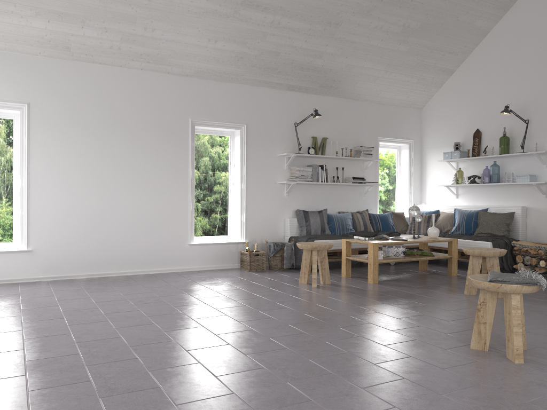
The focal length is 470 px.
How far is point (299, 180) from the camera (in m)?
7.181
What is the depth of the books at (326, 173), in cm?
735.6
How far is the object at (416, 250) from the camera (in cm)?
626.2
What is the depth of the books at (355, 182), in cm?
766.8
